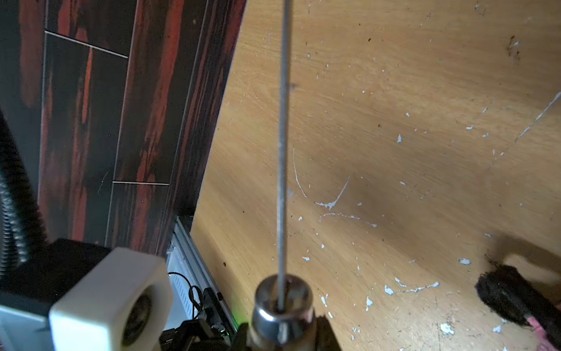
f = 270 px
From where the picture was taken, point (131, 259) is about 91mm away.
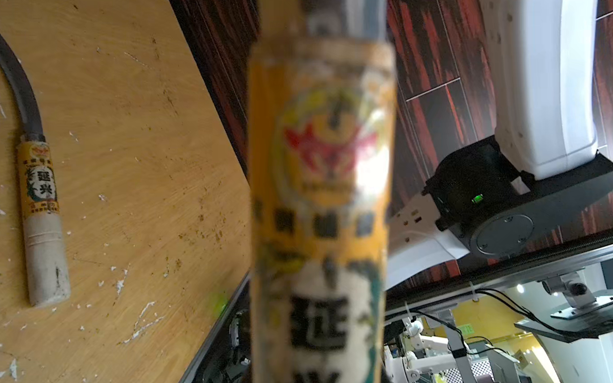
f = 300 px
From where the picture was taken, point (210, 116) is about 593mm away.
